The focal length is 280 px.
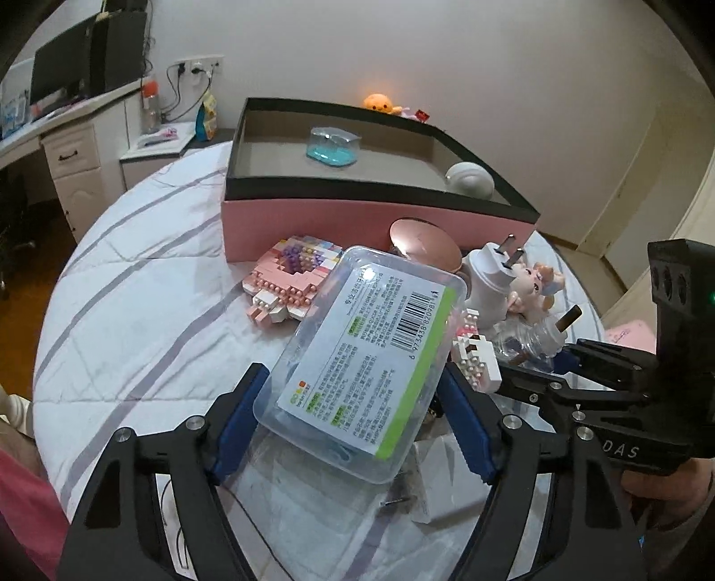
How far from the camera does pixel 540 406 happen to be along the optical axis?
0.105 metres

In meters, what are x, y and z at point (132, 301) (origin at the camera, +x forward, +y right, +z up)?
(0.125, -0.130, -0.004)

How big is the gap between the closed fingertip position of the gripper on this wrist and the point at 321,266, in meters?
0.053

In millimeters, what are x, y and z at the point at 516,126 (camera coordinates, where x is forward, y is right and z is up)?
(1274, 1049, 1065)

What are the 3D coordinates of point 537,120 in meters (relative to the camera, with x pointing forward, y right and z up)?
(1.231, 1.227, 1.140)

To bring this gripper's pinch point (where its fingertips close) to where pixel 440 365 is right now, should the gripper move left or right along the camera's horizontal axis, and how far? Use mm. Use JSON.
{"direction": "right", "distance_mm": 33}

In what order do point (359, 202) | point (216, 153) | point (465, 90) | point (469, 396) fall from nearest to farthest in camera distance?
point (469, 396) → point (359, 202) → point (216, 153) → point (465, 90)

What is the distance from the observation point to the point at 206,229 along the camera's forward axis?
0.179m

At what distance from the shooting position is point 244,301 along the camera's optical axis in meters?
0.149

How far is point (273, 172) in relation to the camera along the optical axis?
244 millimetres

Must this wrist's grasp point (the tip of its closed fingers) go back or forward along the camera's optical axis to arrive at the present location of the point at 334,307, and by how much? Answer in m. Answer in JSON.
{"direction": "back", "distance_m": 0.022}

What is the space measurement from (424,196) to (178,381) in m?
0.180

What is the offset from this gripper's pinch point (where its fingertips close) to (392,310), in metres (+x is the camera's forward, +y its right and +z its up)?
(-0.024, 0.016, 0.028)

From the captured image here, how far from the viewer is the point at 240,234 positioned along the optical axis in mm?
152

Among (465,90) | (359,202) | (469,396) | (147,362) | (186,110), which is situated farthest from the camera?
(465,90)

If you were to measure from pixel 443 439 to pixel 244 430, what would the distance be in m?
0.083

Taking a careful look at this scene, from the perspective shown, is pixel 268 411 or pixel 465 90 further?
pixel 465 90

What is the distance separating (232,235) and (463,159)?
0.309m

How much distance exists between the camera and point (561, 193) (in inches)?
68.09

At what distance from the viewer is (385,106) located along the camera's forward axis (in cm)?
101.7

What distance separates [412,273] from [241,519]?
129 mm

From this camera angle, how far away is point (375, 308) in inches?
4.23

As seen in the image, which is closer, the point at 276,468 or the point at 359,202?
the point at 276,468

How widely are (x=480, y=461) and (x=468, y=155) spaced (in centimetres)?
35.1

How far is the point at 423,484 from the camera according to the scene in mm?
90

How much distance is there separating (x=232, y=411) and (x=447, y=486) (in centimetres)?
9.1
